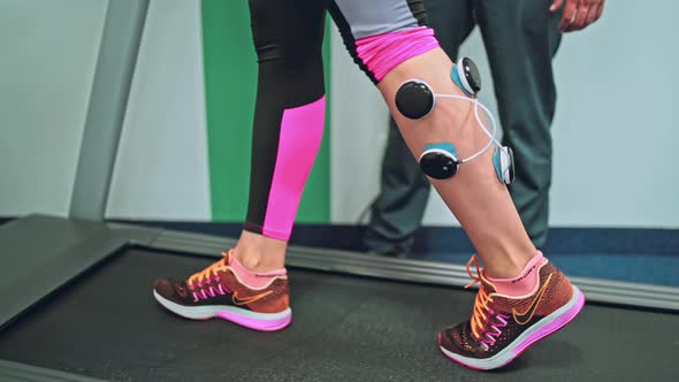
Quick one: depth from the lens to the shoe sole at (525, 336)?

I'd say 150.3cm.

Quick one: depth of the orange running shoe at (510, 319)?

I'd say 148.9cm.

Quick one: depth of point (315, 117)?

I'd say 160.9cm.

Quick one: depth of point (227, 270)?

I'd say 167.2cm.

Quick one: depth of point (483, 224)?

I'd say 141.7cm.

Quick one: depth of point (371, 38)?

I'd say 140.4cm.

